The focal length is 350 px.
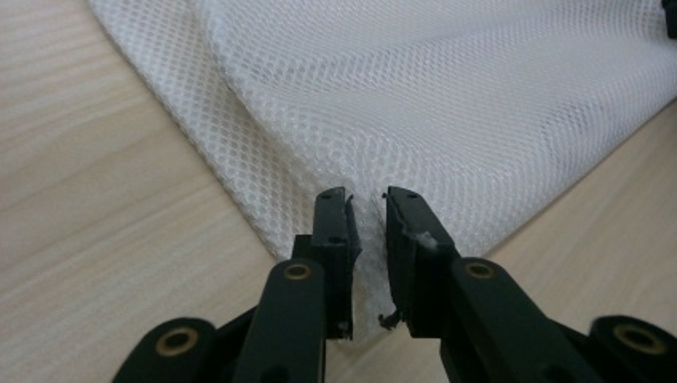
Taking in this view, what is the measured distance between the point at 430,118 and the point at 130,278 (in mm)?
141

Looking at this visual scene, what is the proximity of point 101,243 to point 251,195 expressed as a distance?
5.2 centimetres

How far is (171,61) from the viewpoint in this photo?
0.141 metres

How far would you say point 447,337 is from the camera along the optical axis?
0.073m

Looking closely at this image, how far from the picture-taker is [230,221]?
0.127m

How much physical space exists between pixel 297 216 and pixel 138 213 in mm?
57

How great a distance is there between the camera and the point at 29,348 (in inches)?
3.86

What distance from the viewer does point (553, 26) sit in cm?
22.8

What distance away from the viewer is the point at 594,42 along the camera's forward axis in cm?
22.8

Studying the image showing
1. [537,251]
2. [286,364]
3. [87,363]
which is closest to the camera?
[286,364]

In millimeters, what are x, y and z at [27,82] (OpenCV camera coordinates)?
(-118, -42, 131)

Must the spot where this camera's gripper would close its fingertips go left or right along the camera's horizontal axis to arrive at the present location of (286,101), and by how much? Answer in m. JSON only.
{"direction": "left", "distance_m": 0.031}

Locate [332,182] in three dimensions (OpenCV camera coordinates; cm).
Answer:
(-0.2, -0.3, 11.2)

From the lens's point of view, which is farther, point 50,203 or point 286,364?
point 50,203

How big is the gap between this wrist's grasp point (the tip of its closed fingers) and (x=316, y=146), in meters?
0.025

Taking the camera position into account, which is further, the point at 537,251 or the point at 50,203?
the point at 537,251

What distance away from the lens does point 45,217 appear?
0.113 meters

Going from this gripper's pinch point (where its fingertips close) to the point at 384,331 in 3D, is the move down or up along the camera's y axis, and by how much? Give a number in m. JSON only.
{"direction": "down", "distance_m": 0.044}

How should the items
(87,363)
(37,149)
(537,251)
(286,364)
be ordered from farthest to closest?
(537,251)
(37,149)
(87,363)
(286,364)

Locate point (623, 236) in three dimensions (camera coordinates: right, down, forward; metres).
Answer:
(0.146, 0.023, 0.176)

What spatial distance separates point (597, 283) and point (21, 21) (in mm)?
275

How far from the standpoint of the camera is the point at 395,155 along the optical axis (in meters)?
0.138

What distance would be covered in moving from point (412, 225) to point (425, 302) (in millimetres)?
17

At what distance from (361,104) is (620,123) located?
0.161 m

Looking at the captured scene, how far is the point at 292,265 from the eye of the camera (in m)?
0.071

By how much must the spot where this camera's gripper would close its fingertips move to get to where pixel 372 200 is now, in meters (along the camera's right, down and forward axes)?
(0.001, 0.001, 0.004)
